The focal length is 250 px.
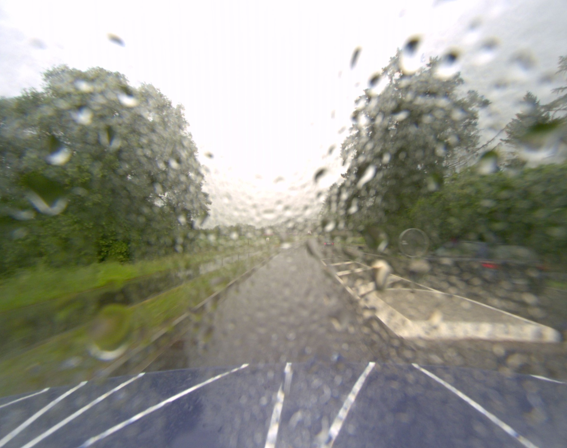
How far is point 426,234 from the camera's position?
60.2ft

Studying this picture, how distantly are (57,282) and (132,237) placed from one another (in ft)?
46.9

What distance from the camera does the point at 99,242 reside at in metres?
19.3

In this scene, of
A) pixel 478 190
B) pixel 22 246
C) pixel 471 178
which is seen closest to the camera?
pixel 478 190

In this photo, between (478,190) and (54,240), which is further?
(54,240)

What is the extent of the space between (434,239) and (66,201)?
95.8 ft

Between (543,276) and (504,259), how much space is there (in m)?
1.13

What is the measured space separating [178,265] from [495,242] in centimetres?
1663

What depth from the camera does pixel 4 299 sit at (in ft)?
20.4

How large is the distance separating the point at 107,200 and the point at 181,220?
9.75m

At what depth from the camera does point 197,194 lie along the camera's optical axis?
27.5 metres

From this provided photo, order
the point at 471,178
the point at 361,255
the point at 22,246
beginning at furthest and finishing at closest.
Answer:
the point at 361,255
the point at 22,246
the point at 471,178

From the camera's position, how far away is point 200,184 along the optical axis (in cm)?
2925

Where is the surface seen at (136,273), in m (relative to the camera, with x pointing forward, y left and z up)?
(11.00, 6.56, -2.23)

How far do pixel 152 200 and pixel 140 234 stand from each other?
4.13m

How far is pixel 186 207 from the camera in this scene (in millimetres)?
25621

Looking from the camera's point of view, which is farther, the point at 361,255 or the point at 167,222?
the point at 361,255

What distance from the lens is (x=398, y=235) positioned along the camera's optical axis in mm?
25173

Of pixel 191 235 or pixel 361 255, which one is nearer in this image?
pixel 361 255

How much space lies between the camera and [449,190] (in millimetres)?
16746

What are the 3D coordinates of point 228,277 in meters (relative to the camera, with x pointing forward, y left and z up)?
(9.12, 2.04, -2.01)

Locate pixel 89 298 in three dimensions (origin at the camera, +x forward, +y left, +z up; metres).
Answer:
(7.44, 5.87, -2.27)

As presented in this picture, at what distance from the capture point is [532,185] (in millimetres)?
9891
